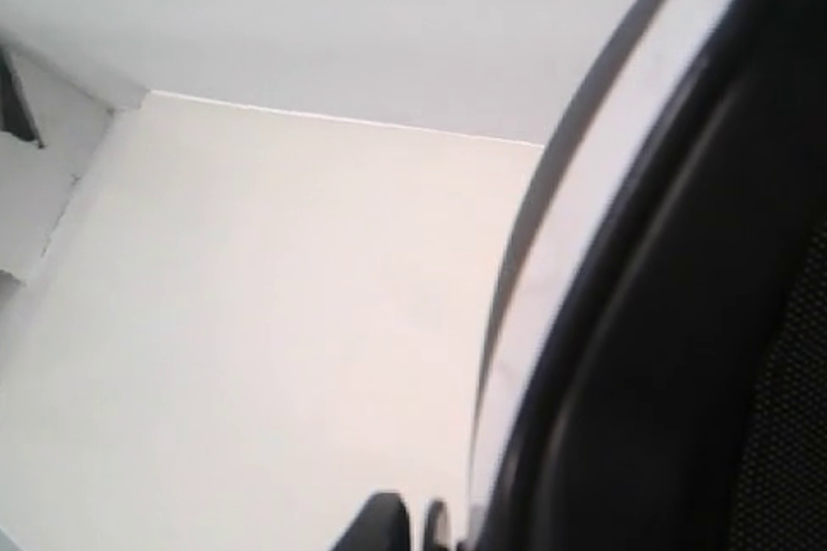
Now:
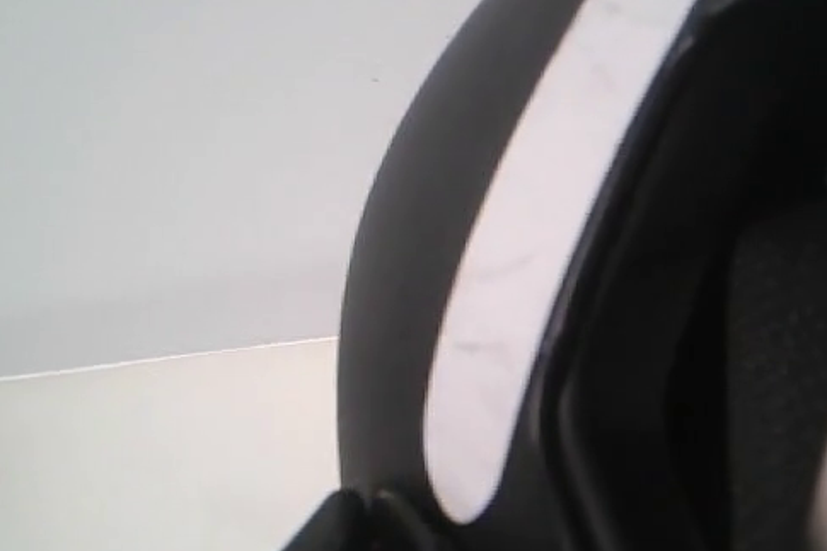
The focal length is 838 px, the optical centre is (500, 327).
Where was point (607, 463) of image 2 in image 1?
moved
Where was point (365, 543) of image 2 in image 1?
on the gripper
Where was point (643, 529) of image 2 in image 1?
on the gripper
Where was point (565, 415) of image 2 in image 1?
moved
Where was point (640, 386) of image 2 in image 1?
moved
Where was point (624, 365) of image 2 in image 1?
moved
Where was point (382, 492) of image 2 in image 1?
on the gripper
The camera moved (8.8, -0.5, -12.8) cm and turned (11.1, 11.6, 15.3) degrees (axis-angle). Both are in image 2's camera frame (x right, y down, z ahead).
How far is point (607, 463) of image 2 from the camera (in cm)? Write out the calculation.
In image 1: it moved, so can't triangulate
Depth by eye ≈ 7.9 cm
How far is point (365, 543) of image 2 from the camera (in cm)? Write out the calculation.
In image 1: it moves with the camera, so can't triangulate
Depth by eye ≈ 10.3 cm
